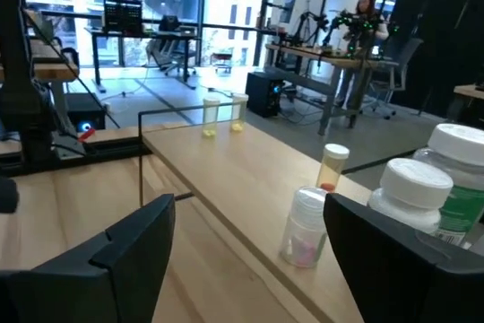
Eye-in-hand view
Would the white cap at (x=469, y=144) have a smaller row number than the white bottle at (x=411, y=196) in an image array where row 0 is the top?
Yes
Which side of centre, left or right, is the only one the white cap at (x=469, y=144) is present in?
Right
